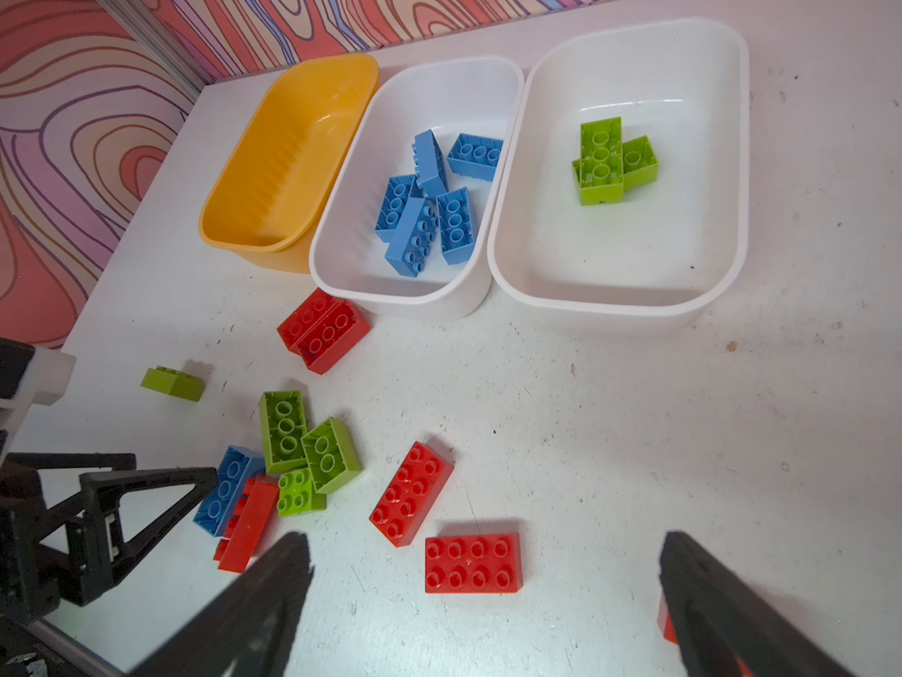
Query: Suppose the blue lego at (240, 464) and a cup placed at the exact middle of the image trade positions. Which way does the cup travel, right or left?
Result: Left.
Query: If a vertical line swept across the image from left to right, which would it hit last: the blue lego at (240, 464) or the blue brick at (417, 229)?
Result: The blue brick.
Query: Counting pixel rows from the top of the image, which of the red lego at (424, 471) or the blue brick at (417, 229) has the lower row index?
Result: The blue brick.
